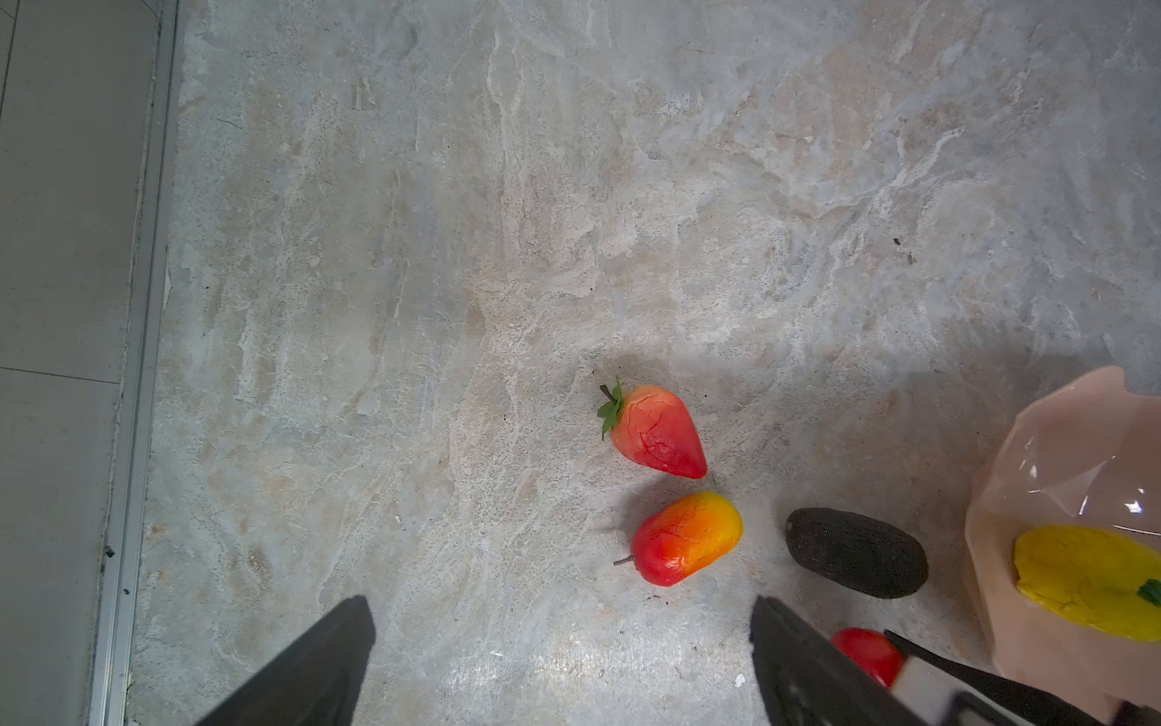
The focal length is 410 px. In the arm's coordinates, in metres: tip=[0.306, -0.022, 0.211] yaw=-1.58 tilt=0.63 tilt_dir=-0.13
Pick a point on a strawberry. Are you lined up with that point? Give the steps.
Strawberry: at (647, 417)
Spot straight below the gripper: (537, 496)
Gap right in the image ~ 0.071 m
Gap up in the image ~ 0.051 m
Image right, in the arm's axes = (cos(yaw), sin(yaw)) = (cos(-1.58), sin(-1.58)) = (-0.009, -1.000)
Image up, in the arm's axes = (-sin(yaw), cos(yaw)) = (1.000, -0.009)
Move = gap right * image right + gap up * image up = 0.071 * (-0.009, -1.000) + 0.051 * (1.000, -0.009) = (0.050, -0.071) m
Goal = tip + move = (0.306, -0.022) + (0.050, -0.071) = (0.356, -0.093) m
Distance to move = sqrt(0.050**2 + (-0.071)**2) = 0.087 m
Lined up (within 0.02 m)? 0.087 >= 0.02, so no
